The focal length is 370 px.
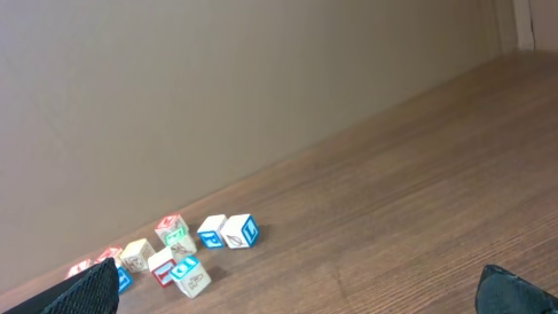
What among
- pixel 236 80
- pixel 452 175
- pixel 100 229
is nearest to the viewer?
pixel 452 175

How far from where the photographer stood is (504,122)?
469 mm

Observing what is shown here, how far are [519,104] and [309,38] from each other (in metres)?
0.32

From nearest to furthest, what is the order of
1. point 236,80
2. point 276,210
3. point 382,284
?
1. point 382,284
2. point 276,210
3. point 236,80

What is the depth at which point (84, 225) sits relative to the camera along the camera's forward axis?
2.089ft

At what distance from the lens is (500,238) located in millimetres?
317

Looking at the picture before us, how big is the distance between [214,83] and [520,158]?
0.43 meters

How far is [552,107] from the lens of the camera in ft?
1.49

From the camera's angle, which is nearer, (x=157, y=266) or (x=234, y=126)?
(x=157, y=266)

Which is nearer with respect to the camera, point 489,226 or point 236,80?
point 489,226

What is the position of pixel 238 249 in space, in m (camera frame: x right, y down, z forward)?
(-0.049, 0.115, 0.472)

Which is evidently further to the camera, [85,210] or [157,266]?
[85,210]

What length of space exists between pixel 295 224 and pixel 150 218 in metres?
0.30

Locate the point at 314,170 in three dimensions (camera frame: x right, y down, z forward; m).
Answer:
(0.055, 0.020, 0.570)

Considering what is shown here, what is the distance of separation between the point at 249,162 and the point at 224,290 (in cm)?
27.0

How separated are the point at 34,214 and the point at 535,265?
0.68 metres

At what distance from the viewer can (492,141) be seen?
1.463ft

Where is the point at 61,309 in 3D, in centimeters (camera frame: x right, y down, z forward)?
(-4.3, 3.0, 7.6)

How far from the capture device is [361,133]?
0.62m

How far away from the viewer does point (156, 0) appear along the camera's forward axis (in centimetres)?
53.5

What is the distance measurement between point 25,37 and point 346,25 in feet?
1.54

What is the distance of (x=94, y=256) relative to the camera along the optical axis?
2.055 ft

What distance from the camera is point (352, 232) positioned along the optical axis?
0.41 meters
